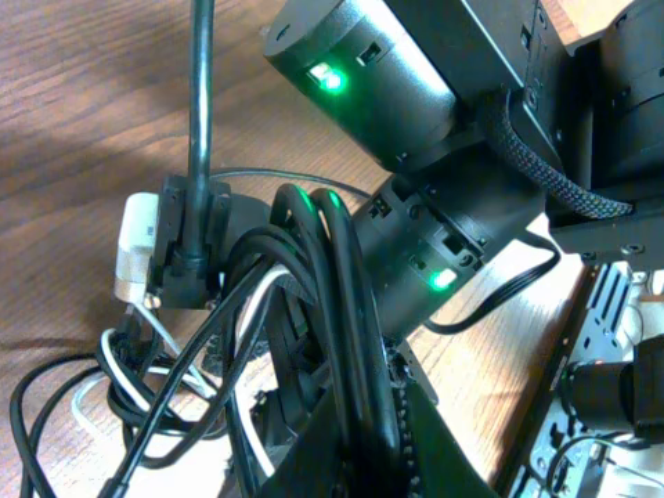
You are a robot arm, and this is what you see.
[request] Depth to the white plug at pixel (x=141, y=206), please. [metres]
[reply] 0.155 metres.
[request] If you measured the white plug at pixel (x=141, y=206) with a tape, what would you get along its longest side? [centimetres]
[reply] 3.9 centimetres.
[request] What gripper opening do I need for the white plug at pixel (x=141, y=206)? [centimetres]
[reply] 1.1 centimetres.
